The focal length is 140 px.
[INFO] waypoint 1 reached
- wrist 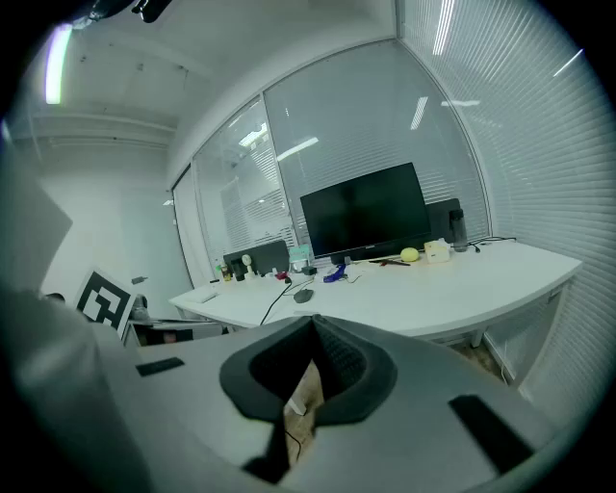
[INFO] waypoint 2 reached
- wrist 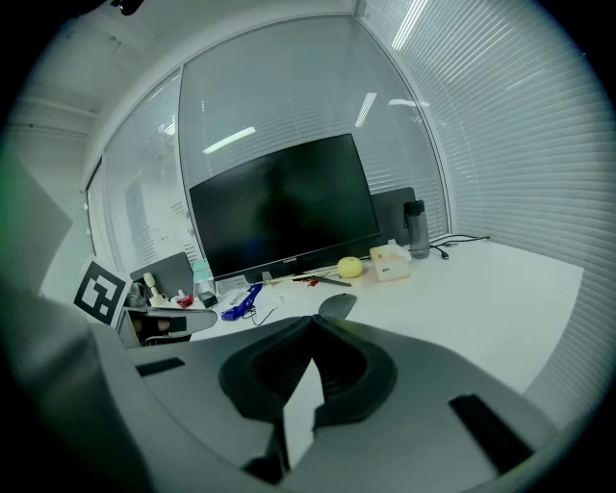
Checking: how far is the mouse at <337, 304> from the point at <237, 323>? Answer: 11 inches
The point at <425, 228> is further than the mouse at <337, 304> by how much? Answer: 3 inches
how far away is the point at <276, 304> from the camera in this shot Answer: 16 inches
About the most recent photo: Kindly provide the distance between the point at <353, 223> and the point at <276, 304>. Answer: 14 inches
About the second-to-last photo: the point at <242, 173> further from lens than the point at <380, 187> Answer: yes
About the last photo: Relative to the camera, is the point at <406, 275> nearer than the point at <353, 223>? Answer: yes
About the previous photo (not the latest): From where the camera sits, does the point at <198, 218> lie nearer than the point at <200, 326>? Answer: no
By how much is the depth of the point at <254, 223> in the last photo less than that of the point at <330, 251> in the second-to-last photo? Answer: 13 inches
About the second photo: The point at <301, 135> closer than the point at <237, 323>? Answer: no
